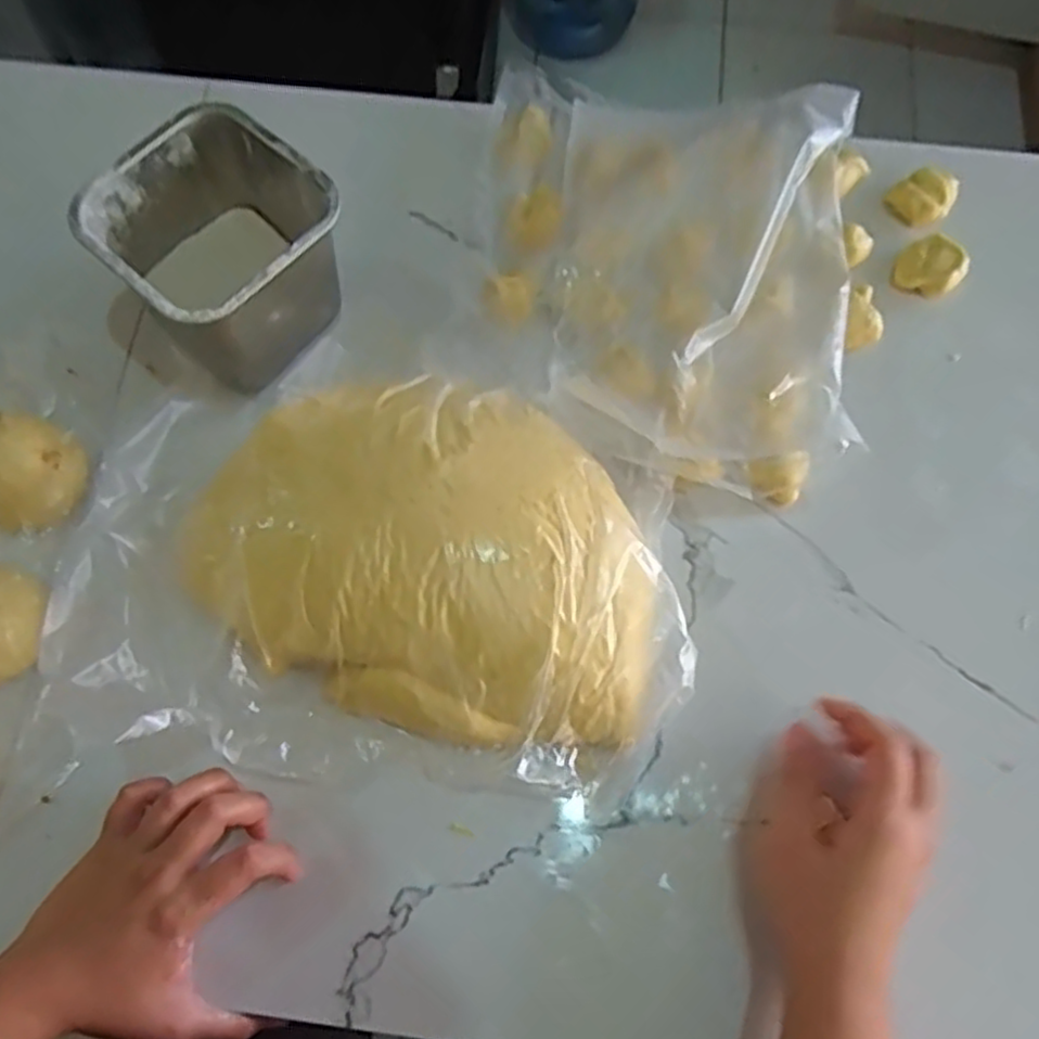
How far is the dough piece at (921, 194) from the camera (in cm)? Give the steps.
Edge pixels: (893, 217), (954, 176)
Physical span ≈ 4.7 cm
Span in the image = √((954 − 893)² + (217 − 176)²) = 73 px
Focal length ≈ 760 px
Depth = focal length × physical span ÷ span in the image = 760 × 4.7 ÷ 73 = 48.9 cm
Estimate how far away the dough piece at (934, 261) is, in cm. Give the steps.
Edge pixels: (892, 267), (969, 266)
Physical span ≈ 4.9 cm
Span in the image = √((969 − 892)² + (267 − 266)²) = 77 px
Depth = focal length × physical span ÷ span in the image = 760 × 4.9 ÷ 77 = 48.4 cm
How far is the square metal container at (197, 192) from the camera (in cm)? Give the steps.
Edge pixels: (137, 143), (321, 335)
Physical span ≈ 15.8 cm
Span in the image = √((321 − 137)² + (335 − 143)²) = 266 px
Depth = focal length × physical span ÷ span in the image = 760 × 15.8 ÷ 266 = 45.1 cm
